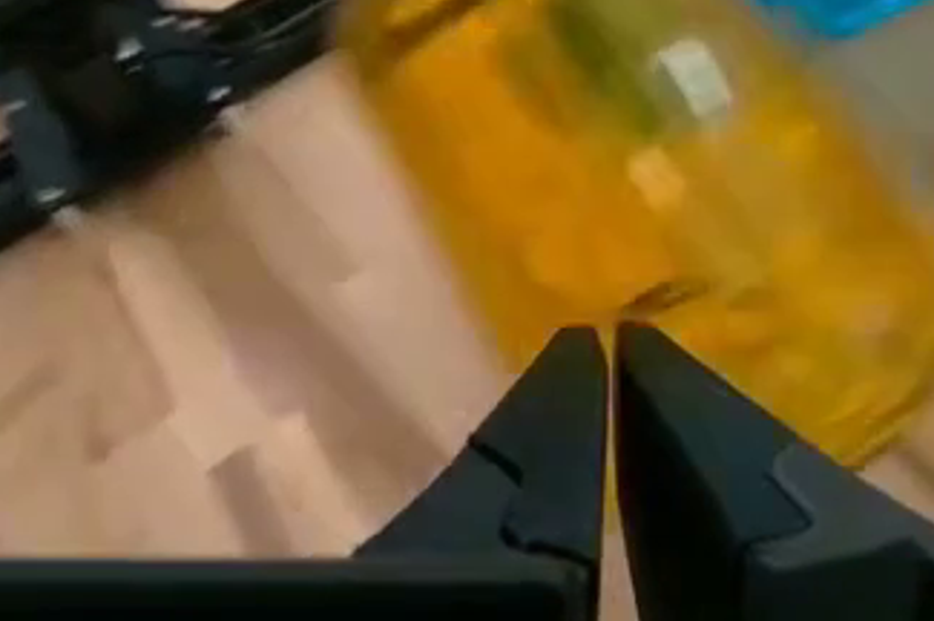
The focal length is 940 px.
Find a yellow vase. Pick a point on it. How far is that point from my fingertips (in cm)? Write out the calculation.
Where the fingertips would meet: at (604, 360), depth ~ 10.9 cm
Yellow vase: at (642, 173), depth ~ 12.2 cm
Forward = object depth - fingertip depth = 12.2 - 10.9 = 1.3 cm
Right of the fingertips ~ 0.6 cm
Down from the fingertips ~ -2.2 cm
Straight-line distance = sqrt(forward**2 + right**2 + down**2) = sqrt(1.3**2 + 0.6**2 + (-2.2)**2) = 2.6 cm
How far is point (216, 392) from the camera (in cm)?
42.4
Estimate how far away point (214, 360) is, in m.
0.436
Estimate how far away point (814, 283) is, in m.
0.122
